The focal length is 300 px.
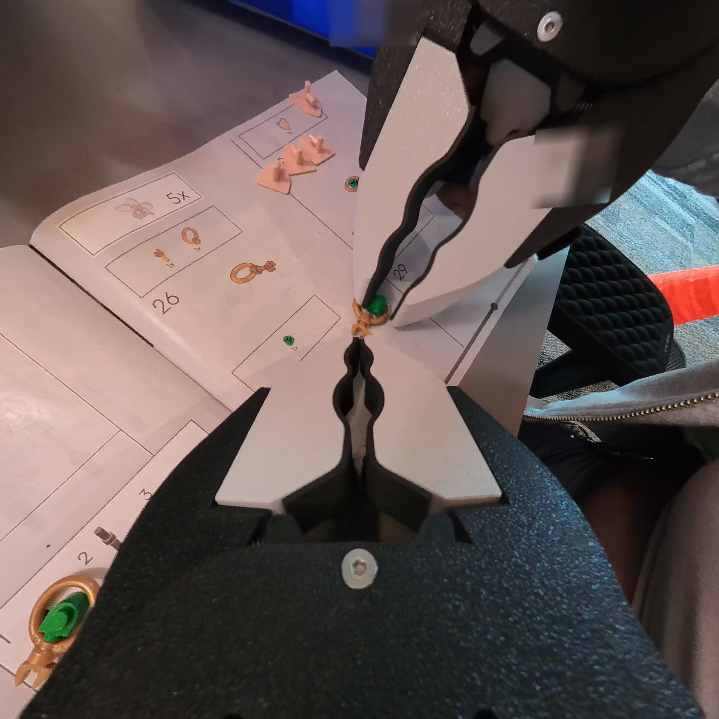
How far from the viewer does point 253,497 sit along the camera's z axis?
0.065m

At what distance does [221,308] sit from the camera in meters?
0.134

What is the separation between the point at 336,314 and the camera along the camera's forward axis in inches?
5.95

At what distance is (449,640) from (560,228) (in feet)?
0.391

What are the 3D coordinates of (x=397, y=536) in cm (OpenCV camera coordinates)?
(1.7, 7.7, 13.2)

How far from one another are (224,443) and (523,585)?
6.9 cm

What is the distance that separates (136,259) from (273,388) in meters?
0.091

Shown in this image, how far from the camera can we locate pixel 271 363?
0.135 m

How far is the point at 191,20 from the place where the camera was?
170 mm

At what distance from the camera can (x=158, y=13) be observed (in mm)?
165

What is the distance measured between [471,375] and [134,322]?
6.33 inches

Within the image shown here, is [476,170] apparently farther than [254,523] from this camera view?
Yes

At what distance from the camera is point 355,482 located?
13.2 centimetres

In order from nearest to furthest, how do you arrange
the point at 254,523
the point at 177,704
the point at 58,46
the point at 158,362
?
the point at 177,704 < the point at 254,523 < the point at 158,362 < the point at 58,46

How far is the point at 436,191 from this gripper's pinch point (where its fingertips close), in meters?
0.082

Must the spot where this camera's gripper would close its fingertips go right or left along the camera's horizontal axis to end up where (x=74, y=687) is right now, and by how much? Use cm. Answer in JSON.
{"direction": "left", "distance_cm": 4.0}

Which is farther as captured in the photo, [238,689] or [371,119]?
[371,119]

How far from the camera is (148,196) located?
138mm

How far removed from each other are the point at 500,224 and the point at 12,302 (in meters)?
0.182

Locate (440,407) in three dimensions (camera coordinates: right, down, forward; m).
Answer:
(0.023, 0.014, 0.087)

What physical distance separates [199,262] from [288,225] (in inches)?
1.89

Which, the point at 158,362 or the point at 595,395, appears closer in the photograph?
the point at 158,362

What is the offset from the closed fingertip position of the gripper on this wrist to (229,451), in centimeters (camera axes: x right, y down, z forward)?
(-3.3, 3.2, -6.9)

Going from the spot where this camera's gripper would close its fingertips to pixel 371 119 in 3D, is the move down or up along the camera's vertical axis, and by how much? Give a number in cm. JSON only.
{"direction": "up", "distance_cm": 7.9}

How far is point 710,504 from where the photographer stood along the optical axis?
0.156 metres

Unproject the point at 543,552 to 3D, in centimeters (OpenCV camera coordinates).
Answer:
(3.3, 3.5, 5.5)

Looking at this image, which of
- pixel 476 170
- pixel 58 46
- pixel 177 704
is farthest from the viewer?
pixel 58 46
